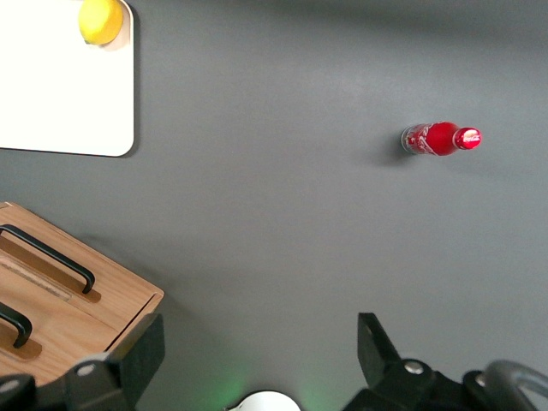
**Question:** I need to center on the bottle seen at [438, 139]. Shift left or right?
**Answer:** right

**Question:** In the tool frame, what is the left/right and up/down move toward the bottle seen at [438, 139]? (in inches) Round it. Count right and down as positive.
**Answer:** (9, -4)

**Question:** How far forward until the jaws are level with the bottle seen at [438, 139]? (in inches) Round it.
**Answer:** 13

